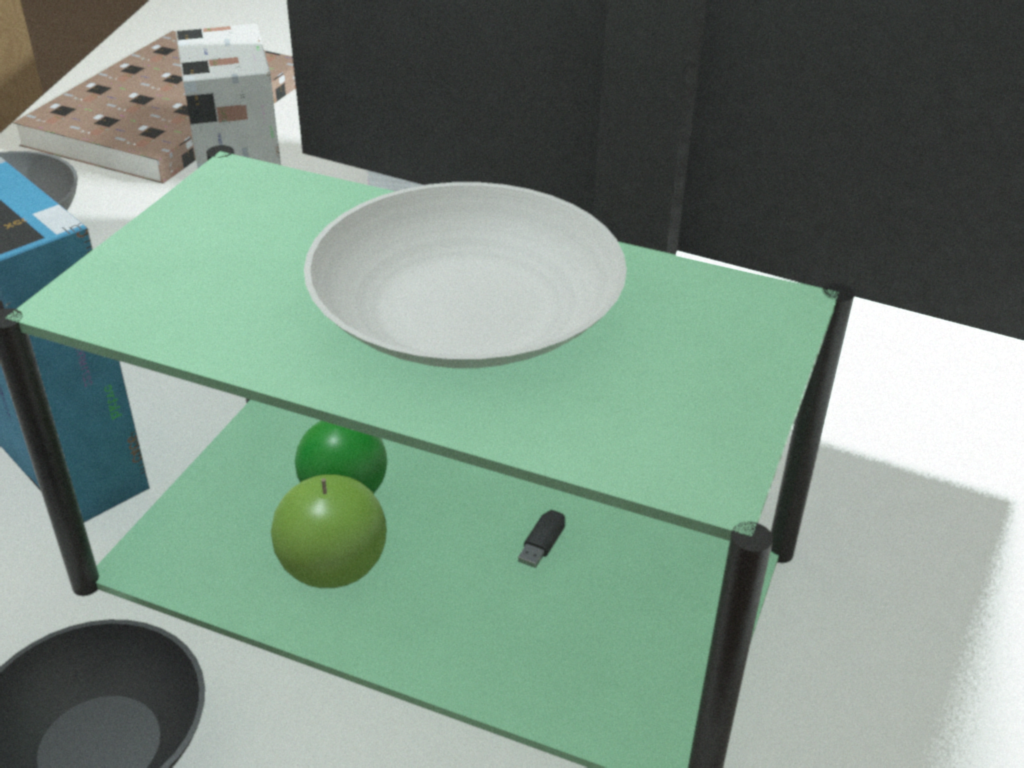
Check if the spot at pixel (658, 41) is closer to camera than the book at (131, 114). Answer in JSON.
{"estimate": true}
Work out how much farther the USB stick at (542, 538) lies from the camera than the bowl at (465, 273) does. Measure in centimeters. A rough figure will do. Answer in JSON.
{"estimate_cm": 10}
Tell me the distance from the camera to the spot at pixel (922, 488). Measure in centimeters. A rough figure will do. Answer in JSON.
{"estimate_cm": 78}
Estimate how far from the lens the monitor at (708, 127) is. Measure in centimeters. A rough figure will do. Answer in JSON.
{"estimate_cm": 77}
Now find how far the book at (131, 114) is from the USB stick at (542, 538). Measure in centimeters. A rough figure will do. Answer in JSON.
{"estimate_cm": 65}
